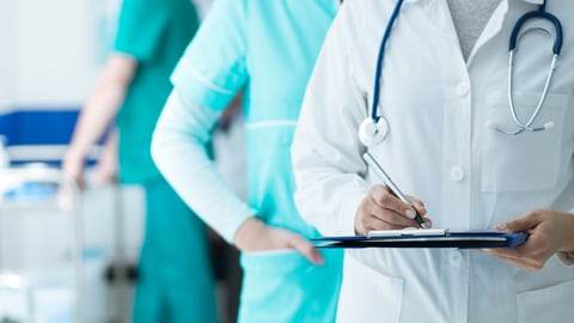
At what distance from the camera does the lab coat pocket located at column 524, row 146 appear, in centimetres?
About 221.4 centimetres.
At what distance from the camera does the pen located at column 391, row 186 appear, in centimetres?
About 217.9 centimetres.
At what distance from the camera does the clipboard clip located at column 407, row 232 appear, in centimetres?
About 206.4 centimetres.
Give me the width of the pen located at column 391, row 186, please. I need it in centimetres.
About 1.0 centimetres.
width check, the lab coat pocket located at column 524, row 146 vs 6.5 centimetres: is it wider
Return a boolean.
True
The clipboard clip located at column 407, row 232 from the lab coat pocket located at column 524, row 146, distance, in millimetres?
About 264 millimetres.
